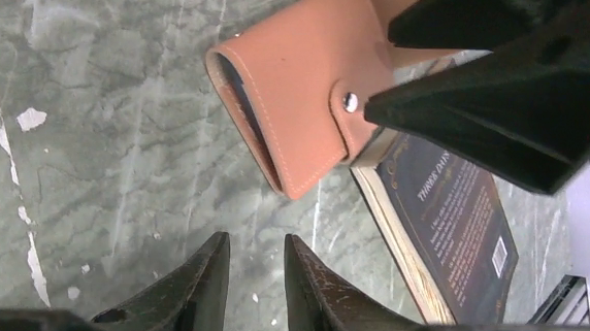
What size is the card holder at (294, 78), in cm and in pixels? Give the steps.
True size ≈ 7.8 cm
Edge pixels: (276, 13), (354, 157)
Apparent size = √((354 − 276)² + (157 − 13)²) = 164 px
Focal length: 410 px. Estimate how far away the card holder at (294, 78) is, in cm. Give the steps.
Depth = focal length × true size ÷ apparent size = 410 × 7.8 ÷ 164 = 19.5 cm
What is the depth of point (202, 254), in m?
0.12
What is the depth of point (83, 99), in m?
0.14
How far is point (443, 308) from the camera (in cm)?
27.0
